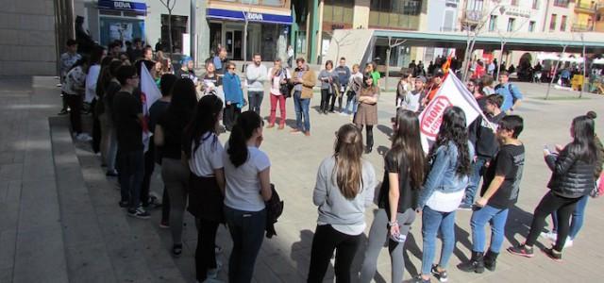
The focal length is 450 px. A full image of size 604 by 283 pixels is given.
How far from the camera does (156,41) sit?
30281 mm

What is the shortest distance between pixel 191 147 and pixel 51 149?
397 cm

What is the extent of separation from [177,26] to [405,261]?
3010cm

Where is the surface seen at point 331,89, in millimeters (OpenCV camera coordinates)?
(862, -1520, 12977)

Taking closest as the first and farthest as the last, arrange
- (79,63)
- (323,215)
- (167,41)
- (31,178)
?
(323,215), (31,178), (79,63), (167,41)

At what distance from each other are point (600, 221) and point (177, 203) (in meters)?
5.37

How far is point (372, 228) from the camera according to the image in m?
3.46

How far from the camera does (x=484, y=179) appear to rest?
4238mm

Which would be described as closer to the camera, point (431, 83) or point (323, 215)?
point (323, 215)

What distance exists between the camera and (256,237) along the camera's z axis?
316 cm

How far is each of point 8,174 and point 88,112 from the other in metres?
4.28

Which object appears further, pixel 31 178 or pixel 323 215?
pixel 31 178

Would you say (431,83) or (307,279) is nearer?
(307,279)

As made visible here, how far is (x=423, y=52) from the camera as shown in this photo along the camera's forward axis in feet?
137

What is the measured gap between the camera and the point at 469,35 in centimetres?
2439

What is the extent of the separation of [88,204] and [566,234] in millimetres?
4990

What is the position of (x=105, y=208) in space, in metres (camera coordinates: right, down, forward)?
(-2.23, 0.76, 5.07)

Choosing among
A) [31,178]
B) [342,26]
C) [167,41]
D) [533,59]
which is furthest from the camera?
[533,59]

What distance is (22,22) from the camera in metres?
13.6

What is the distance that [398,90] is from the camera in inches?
426

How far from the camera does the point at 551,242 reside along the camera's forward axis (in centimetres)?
509

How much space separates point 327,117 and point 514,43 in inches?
852

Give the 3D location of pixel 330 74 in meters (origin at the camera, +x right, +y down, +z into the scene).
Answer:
(0.83, -1.96, 12.96)
